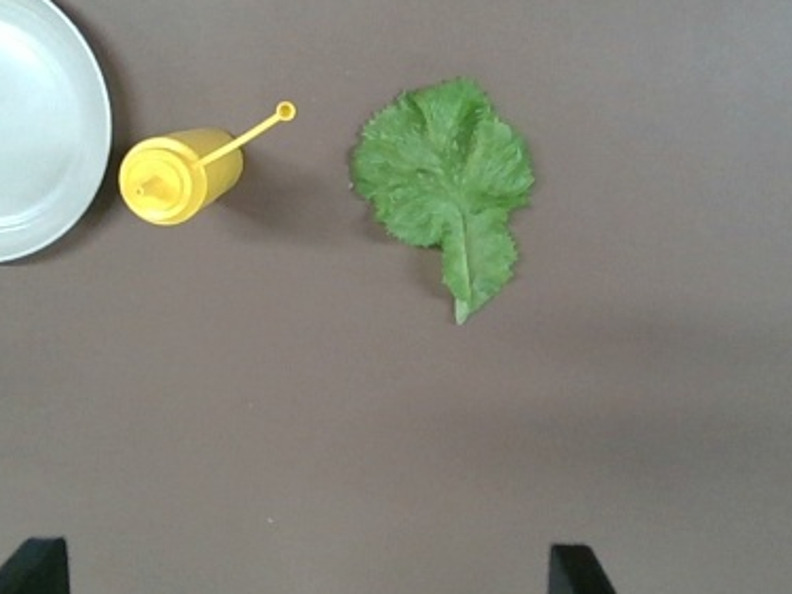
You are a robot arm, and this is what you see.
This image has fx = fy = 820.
Vertical TCP aim correction toward the green lettuce leaf seen at (448, 178) (wrist cam): up
sideways offset of the yellow squeeze bottle seen at (180, 174) from fingertips: left 87 mm
fingers to the yellow squeeze bottle seen at (180, 174) forward along the gripper's pointing direction: 278 mm
the green lettuce leaf seen at (448, 178) distance to camera: 570 mm
required lateral move for the green lettuce leaf seen at (448, 178): right
